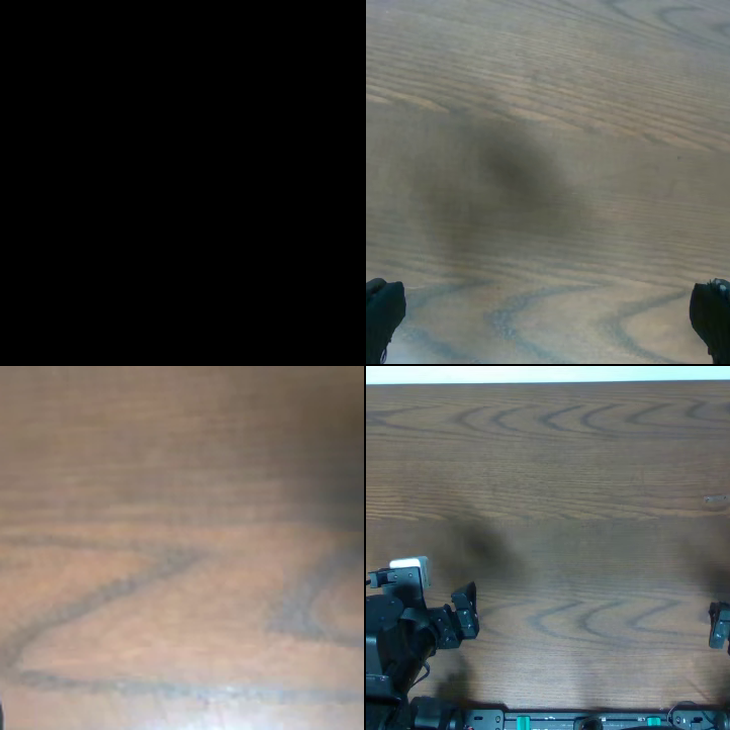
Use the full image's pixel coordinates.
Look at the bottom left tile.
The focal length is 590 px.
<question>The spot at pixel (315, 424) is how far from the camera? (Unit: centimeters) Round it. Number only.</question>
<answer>28</answer>
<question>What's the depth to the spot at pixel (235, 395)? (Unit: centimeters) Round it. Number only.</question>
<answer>29</answer>
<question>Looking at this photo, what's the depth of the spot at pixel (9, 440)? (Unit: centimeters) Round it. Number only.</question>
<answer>31</answer>
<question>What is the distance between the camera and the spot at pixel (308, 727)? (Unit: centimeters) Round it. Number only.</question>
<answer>26</answer>
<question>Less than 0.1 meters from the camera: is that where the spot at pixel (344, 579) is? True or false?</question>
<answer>False</answer>
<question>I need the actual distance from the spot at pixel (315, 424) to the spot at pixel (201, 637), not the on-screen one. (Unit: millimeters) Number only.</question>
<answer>115</answer>
